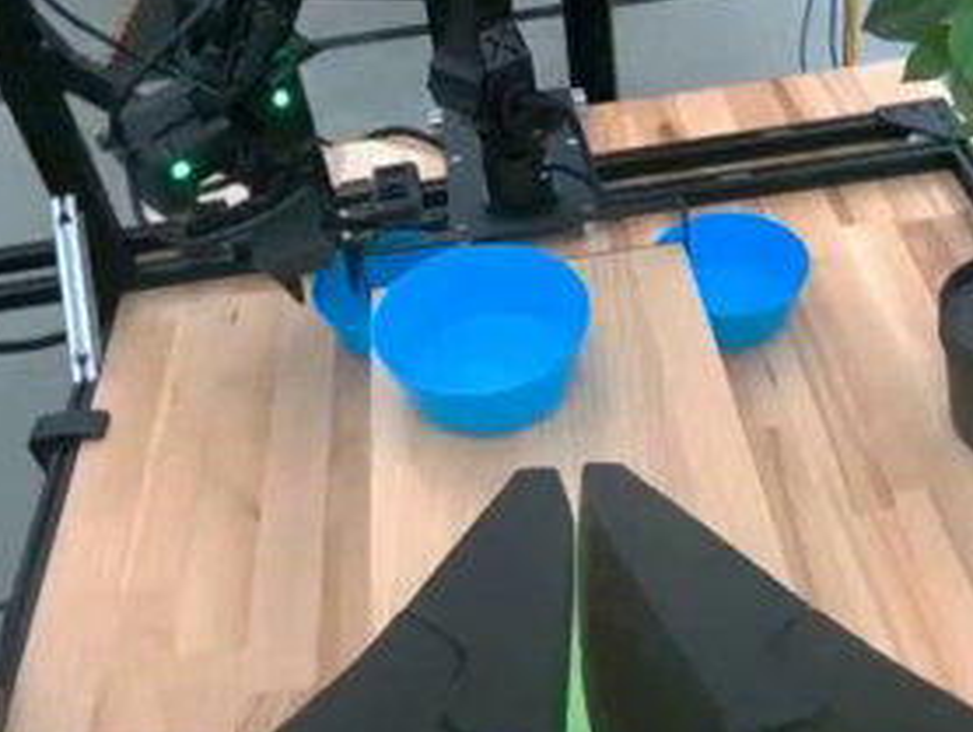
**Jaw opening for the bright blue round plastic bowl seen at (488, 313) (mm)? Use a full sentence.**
The bright blue round plastic bowl seen at (488, 313) is roughly 111 mm across.

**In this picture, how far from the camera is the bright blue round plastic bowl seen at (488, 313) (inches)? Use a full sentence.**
The camera sees the bright blue round plastic bowl seen at (488, 313) at a depth of 25.4 in.

